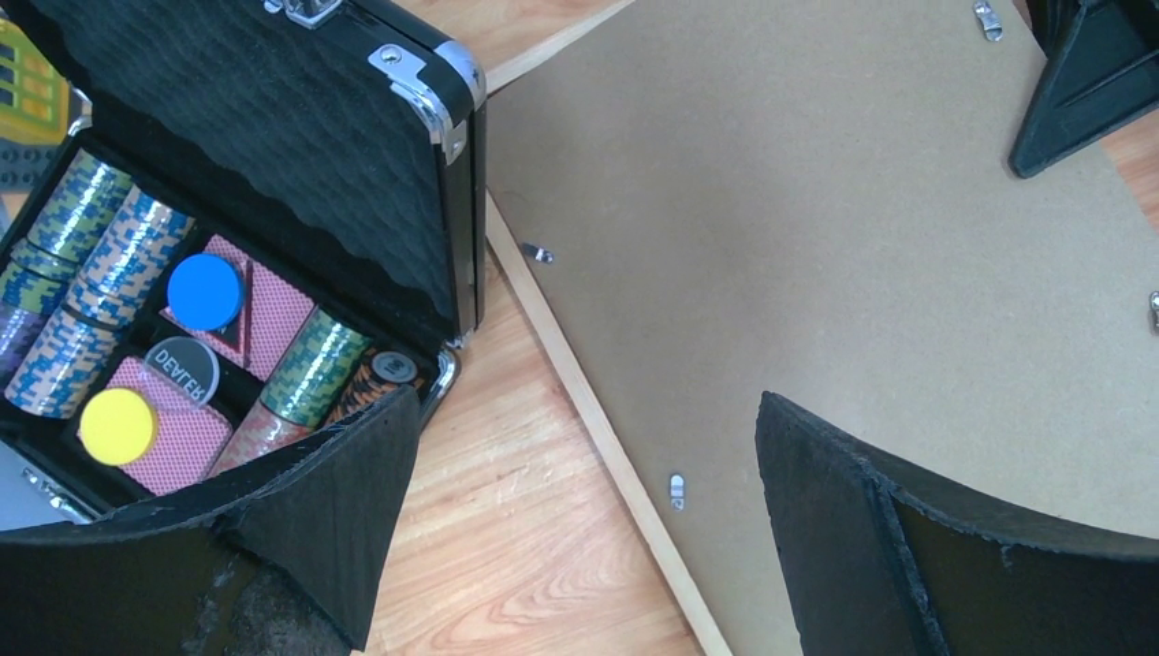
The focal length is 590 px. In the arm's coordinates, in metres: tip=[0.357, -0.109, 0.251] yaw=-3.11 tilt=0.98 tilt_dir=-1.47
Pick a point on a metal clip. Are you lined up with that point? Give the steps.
Metal clip: at (987, 30)
Spot straight below the gripper: (619, 391)
Offset right in the picture ~ 0.232 m
Offset up in the picture ~ 0.233 m
Picture right, in the arm's axes = (cos(yaw), sin(yaw)) = (cos(-3.11), sin(-3.11)) = (-1.000, -0.032)
Picture up, in the arm's axes = (-sin(yaw), cos(yaw)) = (0.032, -1.000)
Move = offset right * picture right + offset up * picture up = 0.232 * (-1.000, -0.032) + 0.233 * (0.032, -1.000) = (-0.225, -0.240) m
Target = tip + move = (0.357, -0.109) + (-0.225, -0.240) = (0.132, -0.349) m
Length of the move = sqrt((-0.225)**2 + (-0.240)**2) = 0.329 m
Lined up (within 0.02 m)? 0.329 >= 0.02, so no
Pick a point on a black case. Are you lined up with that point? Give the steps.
Black case: at (291, 116)
Spot straight below the gripper: (619, 391)
Offset right in the picture ~ -0.140 m
Offset up in the picture ~ 0.120 m
Picture right, in the arm's axes = (cos(yaw), sin(yaw)) = (cos(-3.11), sin(-3.11)) = (-1.000, -0.032)
Picture up, in the arm's axes = (-sin(yaw), cos(yaw)) = (0.032, -1.000)
Move = offset right * picture right + offset up * picture up = -0.140 * (-1.000, -0.032) + 0.120 * (0.032, -1.000) = (0.144, -0.116) m
Target = tip + move = (0.357, -0.109) + (0.144, -0.116) = (0.501, -0.225) m
Length of the move = sqrt(0.144**2 + (-0.116)**2) = 0.185 m
Lined up (within 0.02 m)? 0.185 >= 0.02, so no
